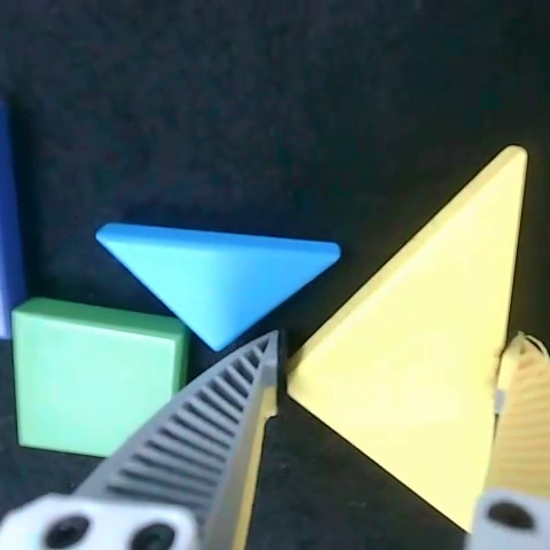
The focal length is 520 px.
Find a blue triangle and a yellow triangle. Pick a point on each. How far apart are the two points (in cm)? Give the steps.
Blue triangle: pixel (221, 281), depth ≈ 10.0 cm
Yellow triangle: pixel (397, 372), depth ≈ 11.0 cm
Offset in the image plane ≈ 4.0 cm
Depth offset = 11.0 - 10.0 = 1.0 cm
Total distance = sqrt(offset in the image plane^2 + depth offset^2) = sqrt(4.0^2 + 1.0^2) = 4.1 cm
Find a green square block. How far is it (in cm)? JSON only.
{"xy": [96, 369], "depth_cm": 10.6}
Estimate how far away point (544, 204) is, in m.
0.100
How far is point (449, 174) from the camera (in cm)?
9.8
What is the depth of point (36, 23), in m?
0.090
